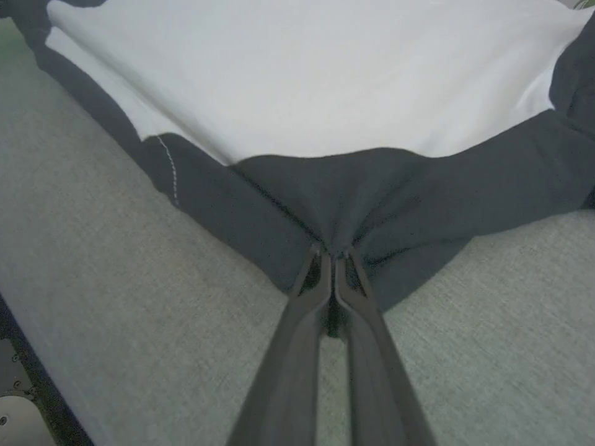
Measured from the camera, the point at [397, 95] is 211mm away.
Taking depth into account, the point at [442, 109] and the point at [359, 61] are 72mm apart.
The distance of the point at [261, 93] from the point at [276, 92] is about 10mm.
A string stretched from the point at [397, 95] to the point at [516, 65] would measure 96mm.
